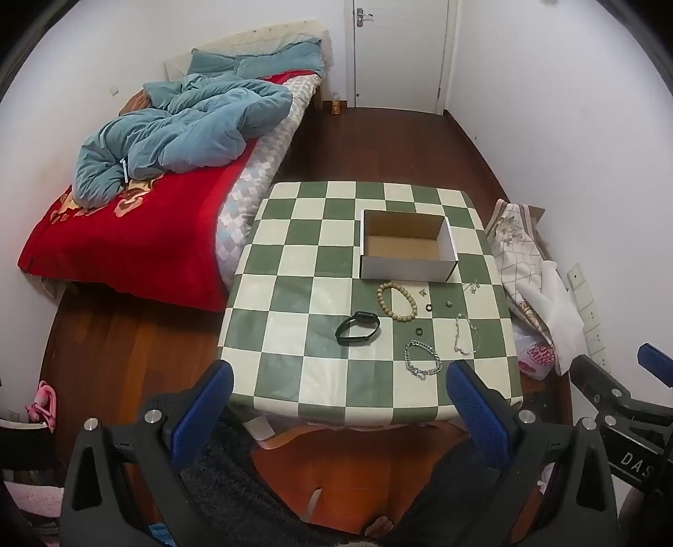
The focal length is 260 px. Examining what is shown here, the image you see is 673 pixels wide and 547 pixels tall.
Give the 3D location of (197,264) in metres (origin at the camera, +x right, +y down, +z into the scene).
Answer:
(-0.372, -0.057, 0.606)

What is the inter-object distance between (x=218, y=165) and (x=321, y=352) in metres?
0.624

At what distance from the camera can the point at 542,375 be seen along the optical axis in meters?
0.705

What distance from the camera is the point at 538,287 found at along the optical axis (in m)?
0.718

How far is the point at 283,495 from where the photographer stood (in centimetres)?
60.5

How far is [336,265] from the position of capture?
0.521 metres

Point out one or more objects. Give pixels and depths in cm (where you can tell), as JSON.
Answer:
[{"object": "green-and-white checked table", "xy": [295, 303], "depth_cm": 47.7}, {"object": "thin silver chain", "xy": [466, 335]}, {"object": "red blanket", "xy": [126, 248], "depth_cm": 57.2}, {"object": "plastic bag", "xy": [534, 358], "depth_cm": 66.5}, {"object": "black smart band", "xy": [358, 328]}, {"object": "wooden bead bracelet", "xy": [396, 302]}]

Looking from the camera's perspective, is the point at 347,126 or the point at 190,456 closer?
the point at 190,456

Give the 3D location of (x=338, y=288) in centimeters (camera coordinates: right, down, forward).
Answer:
(0.0, 0.6, 49.2)

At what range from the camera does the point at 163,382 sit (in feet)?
2.597

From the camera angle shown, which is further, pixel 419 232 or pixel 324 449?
pixel 324 449

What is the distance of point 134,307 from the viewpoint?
0.960m

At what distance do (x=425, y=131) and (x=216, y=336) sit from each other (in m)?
2.103

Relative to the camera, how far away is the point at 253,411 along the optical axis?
1.276ft

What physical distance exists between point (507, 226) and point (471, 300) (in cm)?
58.8

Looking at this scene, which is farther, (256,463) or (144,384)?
(144,384)

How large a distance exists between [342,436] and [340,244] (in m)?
0.592

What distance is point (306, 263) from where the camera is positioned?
0.525 metres
